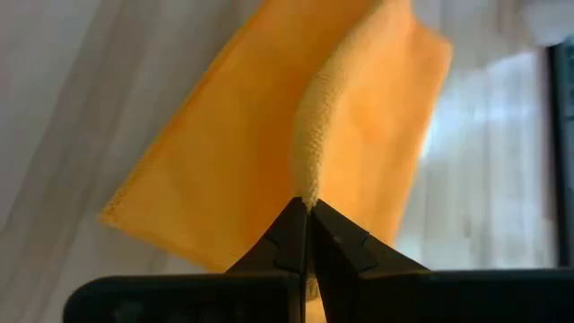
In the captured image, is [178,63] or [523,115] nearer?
[178,63]

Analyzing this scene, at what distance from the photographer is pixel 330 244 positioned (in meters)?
0.077

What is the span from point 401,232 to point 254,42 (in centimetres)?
19.8

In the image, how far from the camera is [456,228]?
30.9 cm

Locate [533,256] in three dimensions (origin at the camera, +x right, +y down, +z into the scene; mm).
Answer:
(353, 133, 411)

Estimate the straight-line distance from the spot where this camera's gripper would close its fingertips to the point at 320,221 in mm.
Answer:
24

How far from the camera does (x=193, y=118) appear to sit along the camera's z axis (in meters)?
0.160

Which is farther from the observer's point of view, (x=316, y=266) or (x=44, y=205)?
(x=44, y=205)

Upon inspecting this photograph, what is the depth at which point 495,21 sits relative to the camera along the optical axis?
1.438 ft

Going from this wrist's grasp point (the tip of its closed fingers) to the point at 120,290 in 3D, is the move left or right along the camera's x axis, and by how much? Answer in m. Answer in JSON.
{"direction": "left", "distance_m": 0.030}

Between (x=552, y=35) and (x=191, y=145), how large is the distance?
664mm

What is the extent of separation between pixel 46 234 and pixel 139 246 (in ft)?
0.126

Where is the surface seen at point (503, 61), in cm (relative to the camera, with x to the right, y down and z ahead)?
(33.1, -15.3, 43.8)

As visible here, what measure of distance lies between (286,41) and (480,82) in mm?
320

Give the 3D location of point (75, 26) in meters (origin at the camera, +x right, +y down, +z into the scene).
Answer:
(-0.102, -0.066, 0.141)

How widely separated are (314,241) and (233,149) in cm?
8.8

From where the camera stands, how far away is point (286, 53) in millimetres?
195

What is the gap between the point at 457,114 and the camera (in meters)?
0.340

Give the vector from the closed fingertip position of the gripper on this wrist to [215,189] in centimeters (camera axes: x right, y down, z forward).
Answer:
(-4.8, -0.4, 4.8)

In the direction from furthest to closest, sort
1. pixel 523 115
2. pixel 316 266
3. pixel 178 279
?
pixel 523 115 > pixel 316 266 > pixel 178 279

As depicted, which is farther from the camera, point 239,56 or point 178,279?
point 239,56

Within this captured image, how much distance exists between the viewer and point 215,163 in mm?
160

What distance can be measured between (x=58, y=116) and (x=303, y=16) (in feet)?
0.539

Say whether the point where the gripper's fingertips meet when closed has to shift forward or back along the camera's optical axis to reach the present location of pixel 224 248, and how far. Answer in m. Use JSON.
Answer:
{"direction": "forward", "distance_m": 0.045}

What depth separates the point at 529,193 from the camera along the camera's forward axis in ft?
1.415

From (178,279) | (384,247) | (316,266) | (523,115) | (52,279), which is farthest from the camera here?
(523,115)

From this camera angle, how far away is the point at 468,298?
0.035 m
